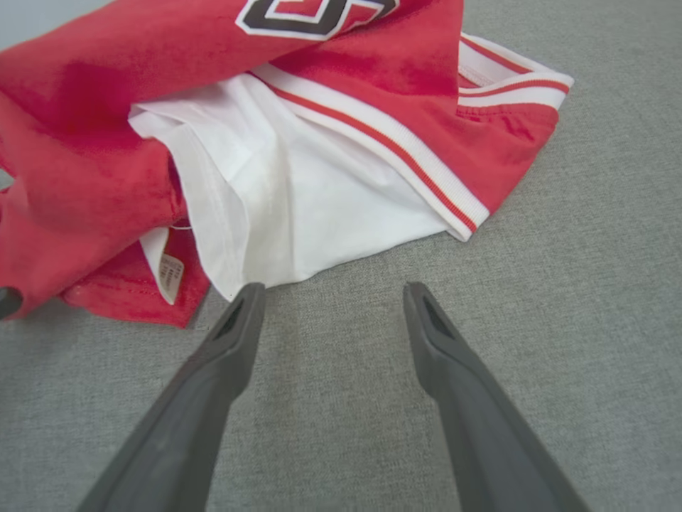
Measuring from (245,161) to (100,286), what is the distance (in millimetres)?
76

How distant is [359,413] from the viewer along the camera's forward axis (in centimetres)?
12.9

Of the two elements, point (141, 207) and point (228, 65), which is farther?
point (228, 65)

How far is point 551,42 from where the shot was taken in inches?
8.56

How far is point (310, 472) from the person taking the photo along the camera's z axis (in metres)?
0.124

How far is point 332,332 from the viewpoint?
141 mm

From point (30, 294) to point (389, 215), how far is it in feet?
0.467

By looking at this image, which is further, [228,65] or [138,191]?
[228,65]

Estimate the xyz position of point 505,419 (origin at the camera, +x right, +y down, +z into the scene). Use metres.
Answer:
(0.030, 0.030, 0.064)

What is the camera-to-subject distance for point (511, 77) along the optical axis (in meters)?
0.163

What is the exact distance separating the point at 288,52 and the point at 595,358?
173 millimetres

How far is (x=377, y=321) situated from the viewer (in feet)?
0.463

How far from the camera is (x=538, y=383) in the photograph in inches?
5.02

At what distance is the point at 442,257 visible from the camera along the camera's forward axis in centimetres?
15.0

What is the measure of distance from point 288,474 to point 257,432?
0.018 meters

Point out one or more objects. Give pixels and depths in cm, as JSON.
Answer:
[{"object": "small care label", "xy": [169, 273], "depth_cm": 13.2}]

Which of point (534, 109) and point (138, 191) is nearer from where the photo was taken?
point (138, 191)

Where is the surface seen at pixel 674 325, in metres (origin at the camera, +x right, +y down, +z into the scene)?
(0.130, 0.027, 0.130)
